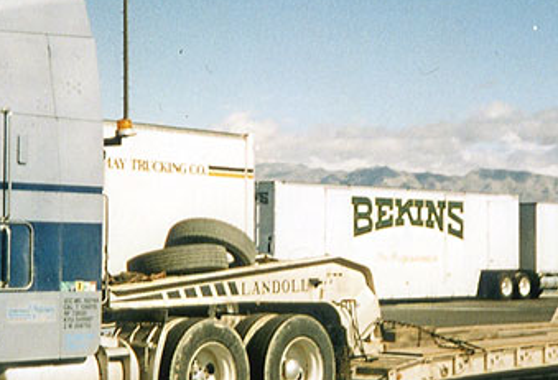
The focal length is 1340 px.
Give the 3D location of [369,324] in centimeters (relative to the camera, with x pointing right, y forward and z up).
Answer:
(95, 1411, -142)

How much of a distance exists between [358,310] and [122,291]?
302 cm

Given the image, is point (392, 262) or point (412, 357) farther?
point (392, 262)

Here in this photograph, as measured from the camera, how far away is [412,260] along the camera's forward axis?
46.5m

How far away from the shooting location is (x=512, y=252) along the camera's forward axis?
51.6 m

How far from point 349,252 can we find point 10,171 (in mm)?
32825

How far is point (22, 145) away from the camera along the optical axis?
10862 millimetres

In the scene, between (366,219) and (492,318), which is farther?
(366,219)

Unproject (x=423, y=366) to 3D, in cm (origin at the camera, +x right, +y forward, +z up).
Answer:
(152, 1404, -185)

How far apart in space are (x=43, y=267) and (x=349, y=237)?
107 ft

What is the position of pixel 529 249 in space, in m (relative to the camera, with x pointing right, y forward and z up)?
(9.68, 52.07, -2.30)

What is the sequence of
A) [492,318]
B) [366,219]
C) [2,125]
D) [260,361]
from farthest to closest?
[366,219], [492,318], [260,361], [2,125]

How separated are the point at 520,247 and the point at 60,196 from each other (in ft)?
140

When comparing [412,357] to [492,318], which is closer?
[412,357]

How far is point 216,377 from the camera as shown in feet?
41.6

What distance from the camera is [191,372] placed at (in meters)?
12.3

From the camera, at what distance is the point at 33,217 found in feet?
35.8

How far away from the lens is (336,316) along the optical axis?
13.7 meters

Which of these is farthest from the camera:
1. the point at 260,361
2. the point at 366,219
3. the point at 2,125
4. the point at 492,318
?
the point at 366,219

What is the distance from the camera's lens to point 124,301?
11956 millimetres

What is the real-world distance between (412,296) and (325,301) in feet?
108

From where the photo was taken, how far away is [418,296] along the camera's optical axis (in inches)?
1839

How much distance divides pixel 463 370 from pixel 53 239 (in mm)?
5493
